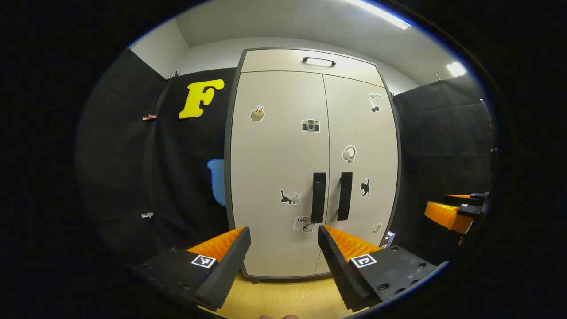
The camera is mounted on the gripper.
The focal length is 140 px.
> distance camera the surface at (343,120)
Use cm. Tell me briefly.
Depth: 34.8cm.
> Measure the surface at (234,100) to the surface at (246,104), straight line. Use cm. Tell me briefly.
Roughly 3.9cm in a straight line.
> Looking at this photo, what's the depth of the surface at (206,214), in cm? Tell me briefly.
I'd say 72.5cm.
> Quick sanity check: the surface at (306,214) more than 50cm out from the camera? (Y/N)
N
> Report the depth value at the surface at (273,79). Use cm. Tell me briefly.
Looks like 35.2cm.
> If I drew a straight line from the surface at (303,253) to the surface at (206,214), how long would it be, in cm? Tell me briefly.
About 65.1cm apart.
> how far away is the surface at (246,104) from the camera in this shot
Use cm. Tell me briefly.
Looks like 34.9cm.
